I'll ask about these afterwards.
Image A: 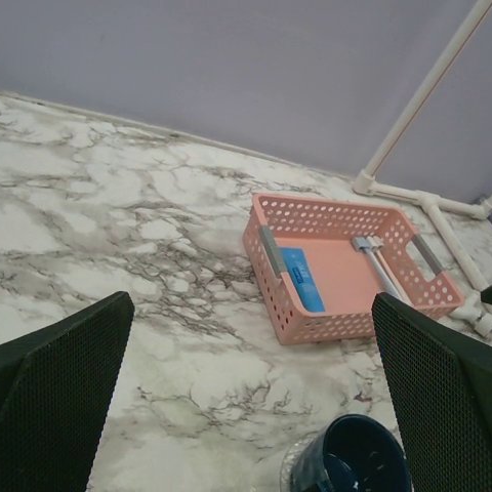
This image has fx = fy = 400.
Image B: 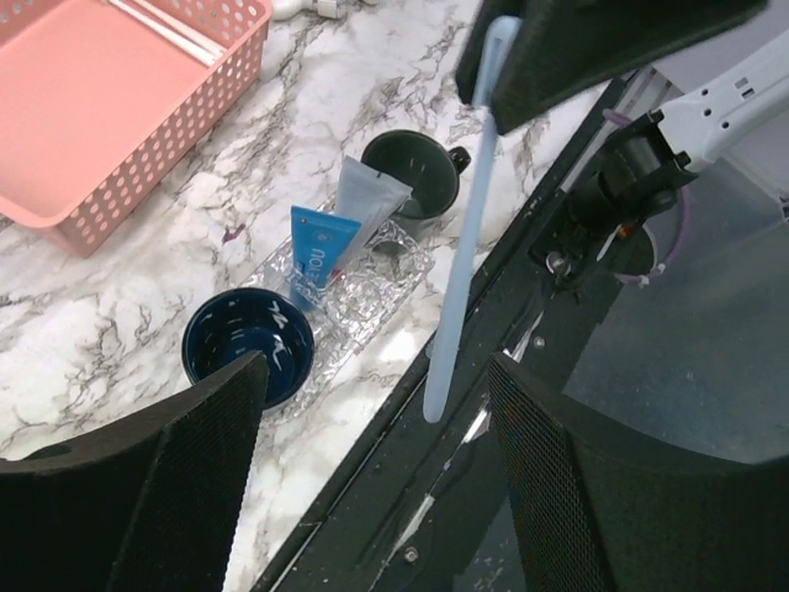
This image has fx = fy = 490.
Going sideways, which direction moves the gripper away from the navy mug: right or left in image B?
right
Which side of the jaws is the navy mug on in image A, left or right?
right
